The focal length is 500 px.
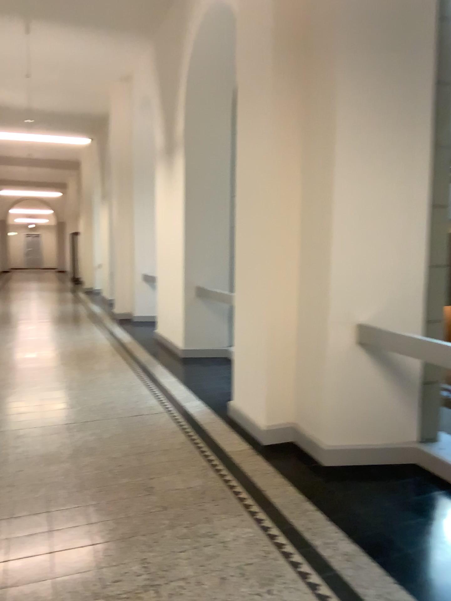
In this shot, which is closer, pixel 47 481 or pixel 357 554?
pixel 357 554

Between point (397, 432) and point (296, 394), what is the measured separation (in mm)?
750

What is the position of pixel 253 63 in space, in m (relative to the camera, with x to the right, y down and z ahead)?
(0.20, -1.77, 3.75)

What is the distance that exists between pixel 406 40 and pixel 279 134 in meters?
0.96

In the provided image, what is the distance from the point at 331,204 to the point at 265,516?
1936 millimetres

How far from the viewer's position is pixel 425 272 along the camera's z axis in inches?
130

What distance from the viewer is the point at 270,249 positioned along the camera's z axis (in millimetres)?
3596

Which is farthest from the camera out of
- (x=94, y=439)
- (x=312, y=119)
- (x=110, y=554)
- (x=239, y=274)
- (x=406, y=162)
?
(x=239, y=274)

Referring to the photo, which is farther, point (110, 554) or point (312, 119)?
point (312, 119)

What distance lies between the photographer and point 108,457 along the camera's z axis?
3.40 metres

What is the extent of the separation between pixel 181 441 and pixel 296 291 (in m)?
1.41

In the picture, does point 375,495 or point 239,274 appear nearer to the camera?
point 375,495

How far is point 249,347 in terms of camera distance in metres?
3.92

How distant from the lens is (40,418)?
13.6 feet

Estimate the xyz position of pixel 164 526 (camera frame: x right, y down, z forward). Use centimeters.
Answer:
(-32, 118, 259)

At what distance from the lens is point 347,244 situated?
10.6ft

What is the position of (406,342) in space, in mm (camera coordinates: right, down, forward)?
(1024, 251, 2838)

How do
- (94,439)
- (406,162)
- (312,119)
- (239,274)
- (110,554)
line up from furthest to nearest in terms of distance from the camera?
(239,274)
(94,439)
(312,119)
(406,162)
(110,554)

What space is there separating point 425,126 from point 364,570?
102 inches

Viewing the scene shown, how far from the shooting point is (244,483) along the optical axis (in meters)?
3.05

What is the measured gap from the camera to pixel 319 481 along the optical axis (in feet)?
10.1

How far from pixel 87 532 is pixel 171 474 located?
2.47ft

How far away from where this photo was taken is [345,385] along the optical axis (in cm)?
333
